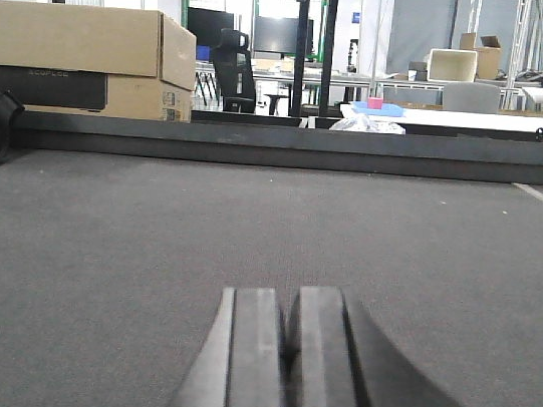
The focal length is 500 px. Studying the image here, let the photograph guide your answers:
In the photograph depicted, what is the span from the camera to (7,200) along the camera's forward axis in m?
0.731

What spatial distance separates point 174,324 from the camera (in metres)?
0.439

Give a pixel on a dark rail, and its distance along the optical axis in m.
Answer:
(307, 149), 0.985 m

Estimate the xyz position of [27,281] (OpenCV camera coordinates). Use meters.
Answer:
(-0.239, 0.076, 0.504)

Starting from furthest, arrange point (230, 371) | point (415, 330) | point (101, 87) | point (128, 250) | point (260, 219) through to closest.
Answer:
point (101, 87), point (260, 219), point (128, 250), point (415, 330), point (230, 371)

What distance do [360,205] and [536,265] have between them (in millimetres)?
267

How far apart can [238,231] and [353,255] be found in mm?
155

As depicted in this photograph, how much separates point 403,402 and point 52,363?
1.206ft

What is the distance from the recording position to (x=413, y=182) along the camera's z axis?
0.933 metres

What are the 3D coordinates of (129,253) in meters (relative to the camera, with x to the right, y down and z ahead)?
(-0.160, 0.056, 0.576)

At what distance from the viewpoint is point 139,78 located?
3.301 feet

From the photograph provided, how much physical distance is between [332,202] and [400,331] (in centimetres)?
36.5

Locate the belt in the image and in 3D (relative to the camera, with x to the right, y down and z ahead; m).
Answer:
(115,256), at (-0.174, 0.059, 0.569)

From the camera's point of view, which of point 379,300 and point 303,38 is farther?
point 303,38

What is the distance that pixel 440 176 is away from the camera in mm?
975

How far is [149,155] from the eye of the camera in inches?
40.48

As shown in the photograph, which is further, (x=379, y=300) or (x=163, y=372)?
(x=379, y=300)

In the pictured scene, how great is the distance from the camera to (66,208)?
0.715 metres

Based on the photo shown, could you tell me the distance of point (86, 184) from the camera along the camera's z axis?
0.826 meters
